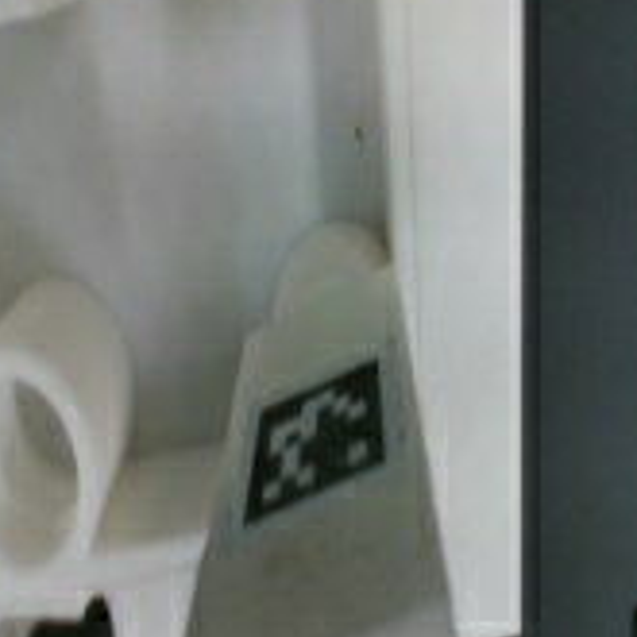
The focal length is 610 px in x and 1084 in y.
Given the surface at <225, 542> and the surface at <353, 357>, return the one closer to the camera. The surface at <225, 542>.
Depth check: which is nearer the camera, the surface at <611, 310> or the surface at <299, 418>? The surface at <299, 418>.
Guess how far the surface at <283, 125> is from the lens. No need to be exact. 14 centimetres.
